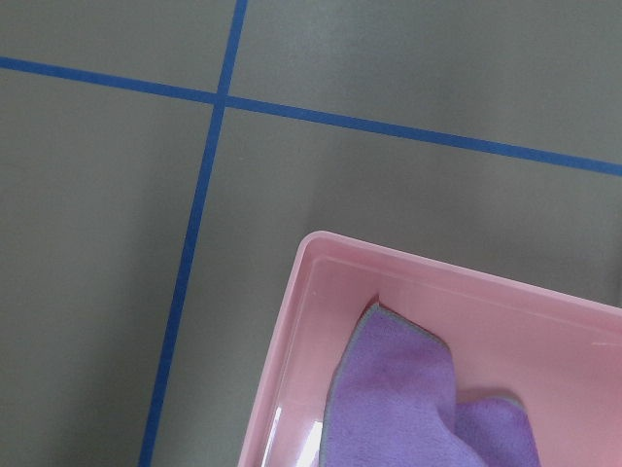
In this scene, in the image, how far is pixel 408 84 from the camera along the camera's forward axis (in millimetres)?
400

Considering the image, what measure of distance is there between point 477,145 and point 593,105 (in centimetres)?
11.2

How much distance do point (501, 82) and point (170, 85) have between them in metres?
0.294

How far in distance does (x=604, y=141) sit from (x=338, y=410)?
326 millimetres

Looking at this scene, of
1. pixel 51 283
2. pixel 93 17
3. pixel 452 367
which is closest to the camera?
pixel 452 367

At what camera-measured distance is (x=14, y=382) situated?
14.60 inches

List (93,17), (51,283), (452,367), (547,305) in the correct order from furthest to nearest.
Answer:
(93,17) → (51,283) → (452,367) → (547,305)

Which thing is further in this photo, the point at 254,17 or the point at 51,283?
the point at 254,17

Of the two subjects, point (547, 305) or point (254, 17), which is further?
point (254, 17)

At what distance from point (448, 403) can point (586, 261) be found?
17.6 cm

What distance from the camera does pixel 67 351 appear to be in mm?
374

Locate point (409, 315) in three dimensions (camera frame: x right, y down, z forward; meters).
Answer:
(0.081, 0.069, 0.373)

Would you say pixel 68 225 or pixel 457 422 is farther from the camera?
pixel 68 225

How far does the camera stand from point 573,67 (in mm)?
403

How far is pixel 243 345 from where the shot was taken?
1.232 ft

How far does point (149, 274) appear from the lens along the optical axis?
38.1 centimetres

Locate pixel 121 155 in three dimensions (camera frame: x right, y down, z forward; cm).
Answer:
(-16.6, -6.7, 39.1)

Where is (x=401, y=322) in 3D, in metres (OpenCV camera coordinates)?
(0.073, 0.074, 0.369)

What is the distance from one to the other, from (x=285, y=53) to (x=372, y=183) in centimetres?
14.0

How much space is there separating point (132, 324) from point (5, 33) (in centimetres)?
28.6

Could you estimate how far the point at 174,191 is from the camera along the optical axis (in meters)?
0.388

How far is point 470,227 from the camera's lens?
1.271 feet

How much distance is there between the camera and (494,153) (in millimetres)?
393
